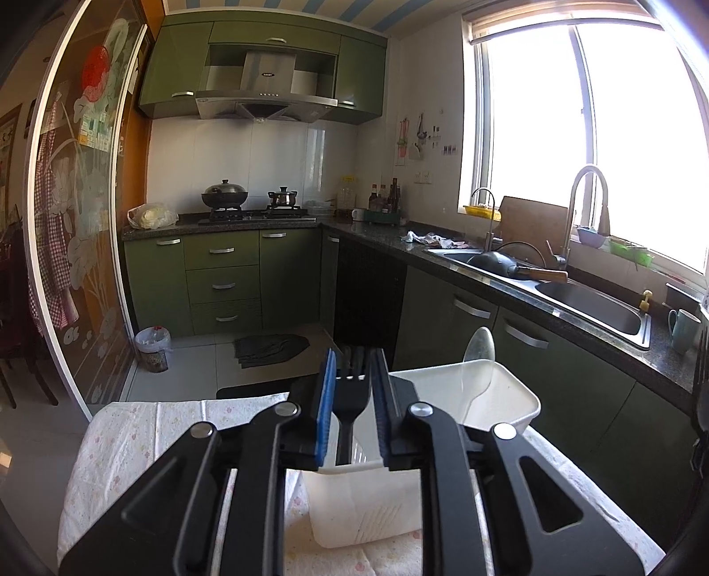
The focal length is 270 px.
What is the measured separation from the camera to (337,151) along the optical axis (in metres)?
2.12

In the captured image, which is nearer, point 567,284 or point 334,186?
point 567,284

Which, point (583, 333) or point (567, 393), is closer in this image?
point (583, 333)

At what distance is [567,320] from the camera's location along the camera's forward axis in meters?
0.44

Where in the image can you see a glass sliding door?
(80, 249)

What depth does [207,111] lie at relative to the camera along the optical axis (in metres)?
1.39

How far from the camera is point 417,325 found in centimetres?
93.8

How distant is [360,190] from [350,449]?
7.333 feet

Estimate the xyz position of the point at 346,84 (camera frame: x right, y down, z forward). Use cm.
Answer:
(-3.8, -149.9, 156.3)

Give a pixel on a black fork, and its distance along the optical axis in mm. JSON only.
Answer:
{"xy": [352, 401], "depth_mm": 107}

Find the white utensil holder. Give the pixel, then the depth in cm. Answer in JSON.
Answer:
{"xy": [509, 401], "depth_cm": 14.1}

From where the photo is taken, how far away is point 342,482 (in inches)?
3.86

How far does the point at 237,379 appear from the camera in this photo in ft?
4.56

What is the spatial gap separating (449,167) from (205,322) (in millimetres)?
1789

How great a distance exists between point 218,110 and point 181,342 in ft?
5.32

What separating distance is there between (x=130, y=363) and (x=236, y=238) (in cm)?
102.6

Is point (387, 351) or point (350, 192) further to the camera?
point (350, 192)

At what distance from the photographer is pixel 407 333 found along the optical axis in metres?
1.00

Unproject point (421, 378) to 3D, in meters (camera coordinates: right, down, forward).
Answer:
(0.045, 0.056, 0.166)

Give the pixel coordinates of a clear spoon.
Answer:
(479,344)

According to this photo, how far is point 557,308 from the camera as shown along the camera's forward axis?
1.678 ft
